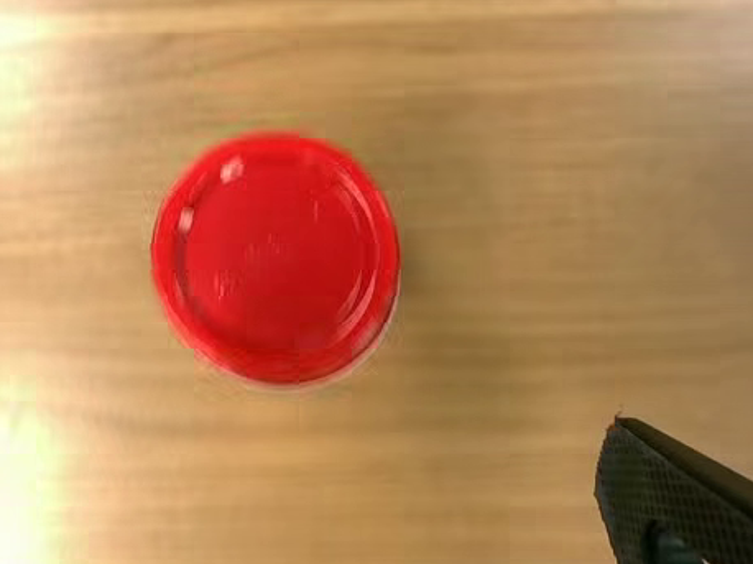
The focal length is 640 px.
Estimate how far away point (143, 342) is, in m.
0.27
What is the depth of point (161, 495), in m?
0.26
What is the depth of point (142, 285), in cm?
27.1
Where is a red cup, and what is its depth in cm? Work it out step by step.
Position in the image: (275, 237)
Edges: (275, 135), (275, 383)
Size in pixels = 383 - 135 = 248 px
True size ≈ 6.3 cm
Depth = focal length · true size / size in pixels = 640 · 6.3 / 248 = 16.3 cm
